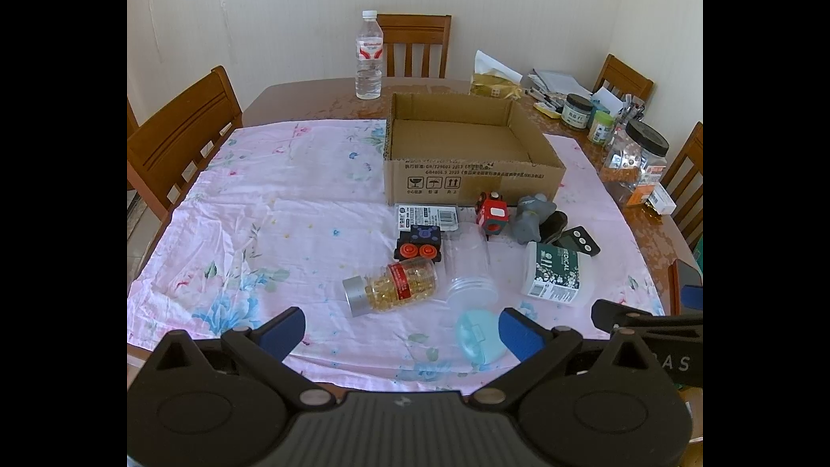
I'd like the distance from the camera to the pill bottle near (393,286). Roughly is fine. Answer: I'd say 277mm.
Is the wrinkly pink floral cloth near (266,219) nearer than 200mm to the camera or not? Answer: no
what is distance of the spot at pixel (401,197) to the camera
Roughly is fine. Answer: Its depth is about 392mm.
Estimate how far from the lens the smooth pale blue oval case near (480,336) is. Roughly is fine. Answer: Roughly 266mm from the viewpoint.
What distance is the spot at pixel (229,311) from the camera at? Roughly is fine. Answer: Its depth is about 280mm.
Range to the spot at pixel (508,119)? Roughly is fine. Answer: Close to 561mm.
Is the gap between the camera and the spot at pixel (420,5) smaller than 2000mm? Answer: yes
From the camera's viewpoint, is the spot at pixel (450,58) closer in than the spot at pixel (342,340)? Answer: no
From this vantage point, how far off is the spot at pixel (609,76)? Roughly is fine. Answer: About 1174mm.
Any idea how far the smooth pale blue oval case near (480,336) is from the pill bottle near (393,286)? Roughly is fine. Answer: Somewhere around 96mm.
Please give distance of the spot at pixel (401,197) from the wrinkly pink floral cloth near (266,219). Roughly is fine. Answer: It's about 189mm.
